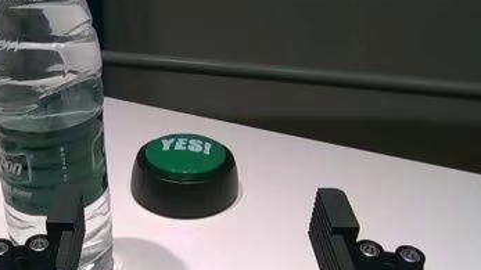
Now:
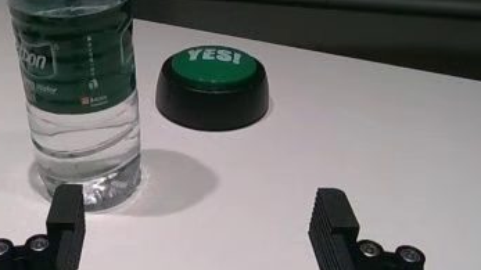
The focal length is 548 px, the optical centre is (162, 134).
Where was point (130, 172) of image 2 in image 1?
[104, 263]
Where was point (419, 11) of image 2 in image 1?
[387, 88]
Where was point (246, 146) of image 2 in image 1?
[217, 232]
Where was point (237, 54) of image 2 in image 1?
[208, 144]
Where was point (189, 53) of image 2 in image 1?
[162, 142]
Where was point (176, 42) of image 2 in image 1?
[148, 127]
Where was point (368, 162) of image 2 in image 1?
hidden
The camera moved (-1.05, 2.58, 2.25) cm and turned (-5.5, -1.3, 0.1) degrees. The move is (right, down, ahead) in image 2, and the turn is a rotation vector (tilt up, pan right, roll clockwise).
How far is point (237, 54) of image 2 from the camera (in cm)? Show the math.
Match in image 1: (208, 144)
Lens distortion: small
Corrected for the turn = (208, 144) rotated by (5.5, 1.3, -0.1) degrees = (221, 91)
Disparity in y = 91 - 54 = 37 px
Pixels from centre = 91 - 134 = -43 px
Depth = (focal length × move down - pixels from centre × move ahead) / disparity = (548 × 2.58 - (-43) × 2.25) / 37 = (1413.84 - (-96.75)) / 37 = 1510.59 / 37 = 40.8 cm
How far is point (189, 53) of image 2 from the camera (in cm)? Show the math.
Match in image 1: (162, 142)
Lens distortion: small
Corrected for the turn = (162, 142) rotated by (5.5, 1.3, -0.1) degrees = (174, 89)
Disparity in y = 89 - 53 = 36 px
Pixels from centre = 89 - 134 = -45 px
Depth = (focal length × move down - pixels from centre × move ahead) / disparity = (548 × 2.58 - (-45) × 2.25) / 36 = (1413.84 - (-101.25)) / 36 = 1515.09 / 36 = 42.1 cm
